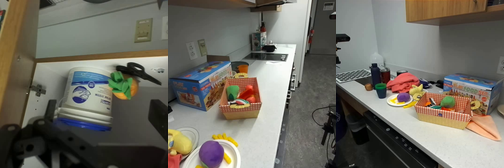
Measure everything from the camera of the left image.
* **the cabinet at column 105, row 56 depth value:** 48.1 cm
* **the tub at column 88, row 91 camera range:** 53.8 cm
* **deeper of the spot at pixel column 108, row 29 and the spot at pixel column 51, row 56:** the spot at pixel column 51, row 56
